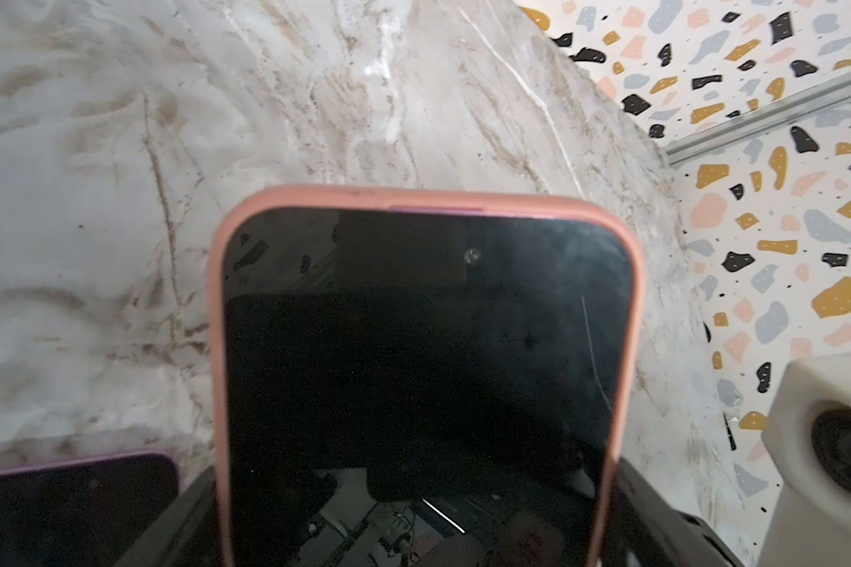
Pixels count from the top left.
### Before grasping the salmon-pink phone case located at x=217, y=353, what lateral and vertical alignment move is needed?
left by 0.029 meters, then up by 0.040 meters

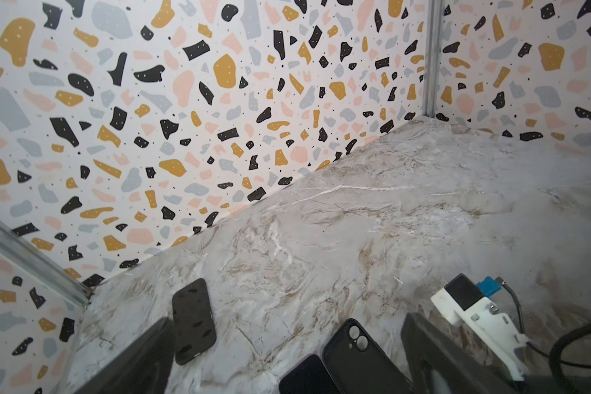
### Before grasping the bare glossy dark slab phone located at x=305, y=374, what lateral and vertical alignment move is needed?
right by 0.028 meters, then down by 0.274 meters

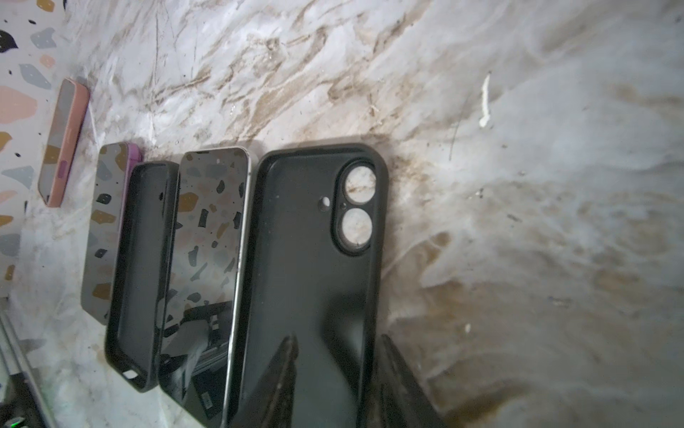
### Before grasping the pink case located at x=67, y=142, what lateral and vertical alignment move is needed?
left by 0.321 meters, then up by 0.026 meters

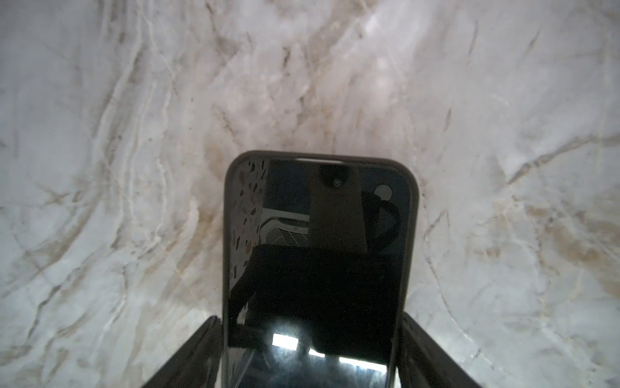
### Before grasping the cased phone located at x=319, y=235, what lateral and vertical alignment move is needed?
right by 0.006 meters, then up by 0.039 meters

